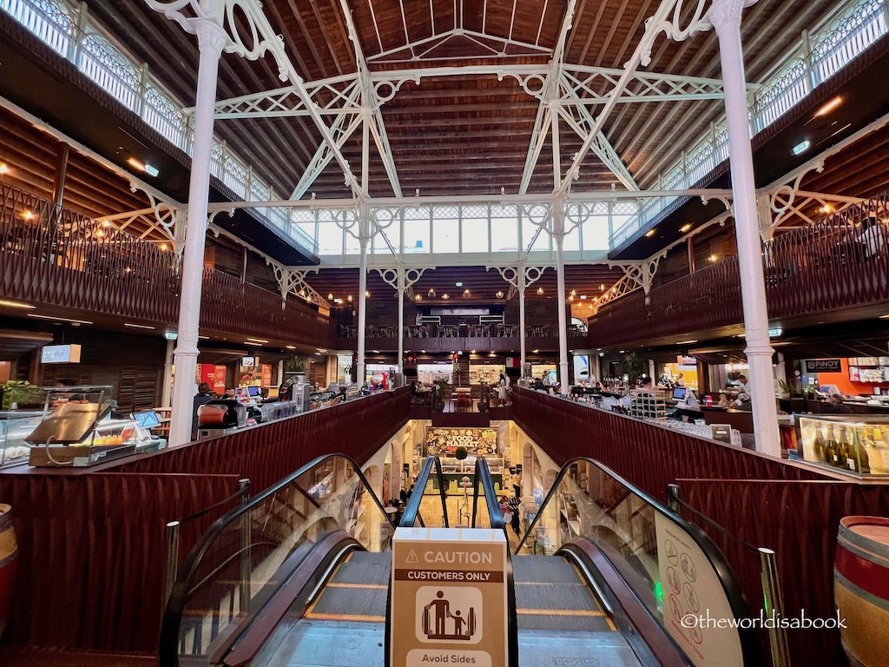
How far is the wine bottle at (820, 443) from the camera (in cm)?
294.3
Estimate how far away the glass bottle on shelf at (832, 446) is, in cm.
285.4
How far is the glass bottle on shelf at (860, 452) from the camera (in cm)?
262.7
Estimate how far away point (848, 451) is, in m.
2.738
